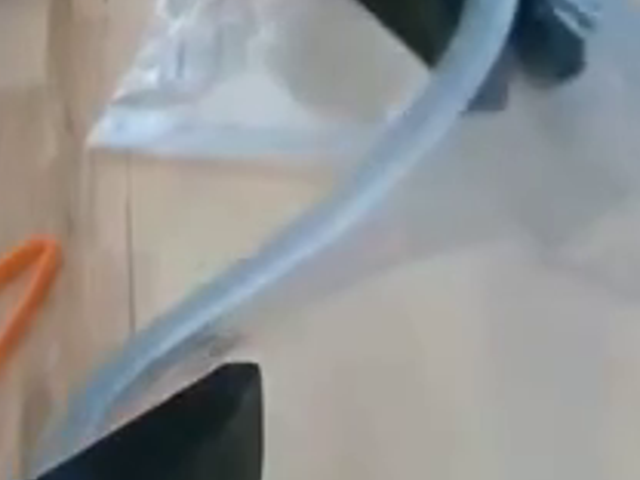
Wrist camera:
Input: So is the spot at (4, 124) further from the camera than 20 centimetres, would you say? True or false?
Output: True.
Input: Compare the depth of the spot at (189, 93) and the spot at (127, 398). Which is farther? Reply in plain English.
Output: The spot at (189, 93) is further.
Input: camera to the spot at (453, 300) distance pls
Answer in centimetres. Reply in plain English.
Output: Its depth is about 31.1 centimetres.
